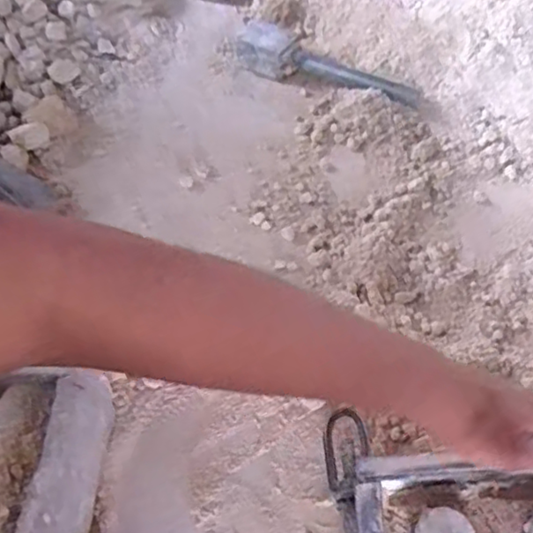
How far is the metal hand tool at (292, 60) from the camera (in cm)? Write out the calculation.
Opposite edges: (241, 30), (415, 109)
Physical span across the view ≈ 24.9 cm
Apparent span = √((415 − 241)² + (109 − 30)²) = 191 px
Focal length ≈ 640 px
Depth = focal length × physical span / apparent span = 640 × 24.9 / 191 = 83.4 cm
